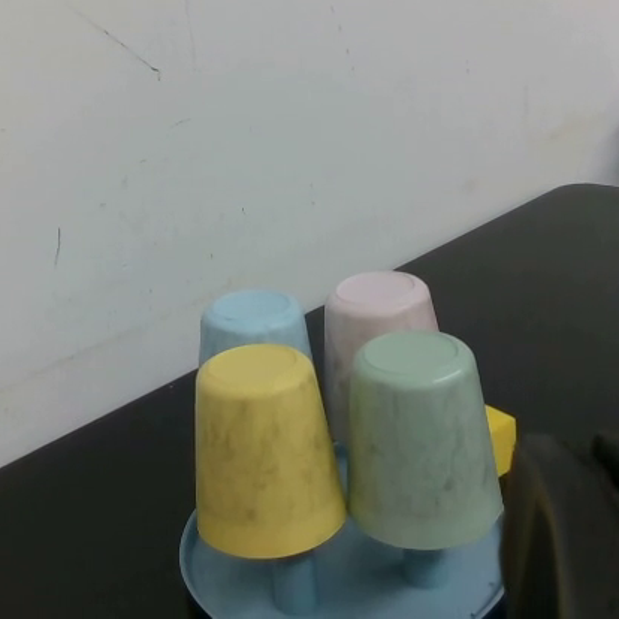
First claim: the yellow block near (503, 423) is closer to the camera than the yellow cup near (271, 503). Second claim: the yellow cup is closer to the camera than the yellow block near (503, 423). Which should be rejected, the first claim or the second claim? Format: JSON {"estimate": "the first claim"}
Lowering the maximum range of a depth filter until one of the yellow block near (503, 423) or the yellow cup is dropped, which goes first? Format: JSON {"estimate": "the yellow block"}
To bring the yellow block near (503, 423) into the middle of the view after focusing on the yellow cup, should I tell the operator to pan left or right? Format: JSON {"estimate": "right"}
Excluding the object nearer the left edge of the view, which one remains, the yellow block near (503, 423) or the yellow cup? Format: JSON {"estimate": "the yellow block"}
